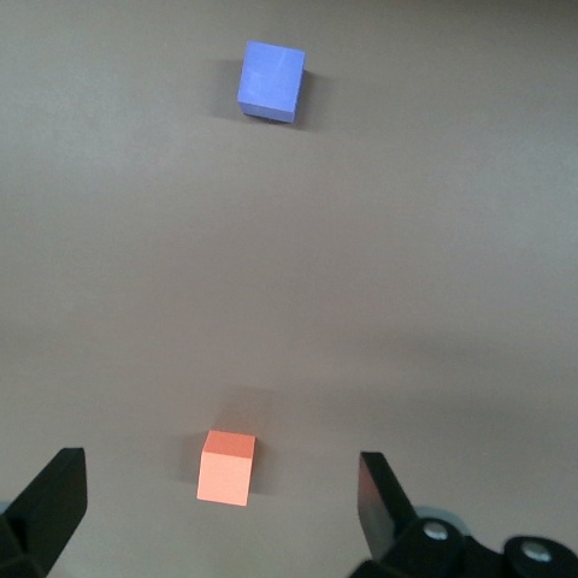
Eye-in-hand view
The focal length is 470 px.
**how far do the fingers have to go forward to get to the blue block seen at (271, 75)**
Something like 33.6 centimeters.

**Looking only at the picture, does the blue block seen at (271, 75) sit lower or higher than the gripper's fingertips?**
The blue block seen at (271, 75) is higher in the picture.

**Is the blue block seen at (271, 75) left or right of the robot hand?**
For the blue block seen at (271, 75), it's right.

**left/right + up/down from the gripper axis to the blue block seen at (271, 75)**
It's 2.9 centimeters to the right and 24.1 centimeters up.

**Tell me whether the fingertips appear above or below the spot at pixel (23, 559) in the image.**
In the image, the fingertips are above the spot at pixel (23, 559).

